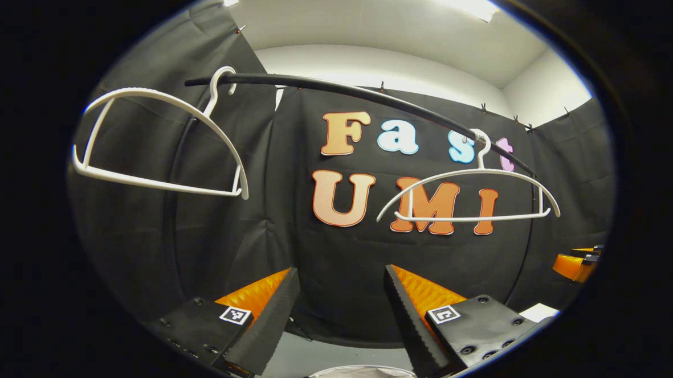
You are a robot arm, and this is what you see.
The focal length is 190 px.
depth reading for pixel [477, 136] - 27 centimetres.
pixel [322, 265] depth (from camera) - 96 centimetres.
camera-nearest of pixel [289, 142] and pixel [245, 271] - Pixel [245, 271].
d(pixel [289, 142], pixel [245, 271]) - 89 centimetres.
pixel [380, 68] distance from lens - 145 centimetres.
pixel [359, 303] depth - 87 centimetres.
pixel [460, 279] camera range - 74 centimetres.
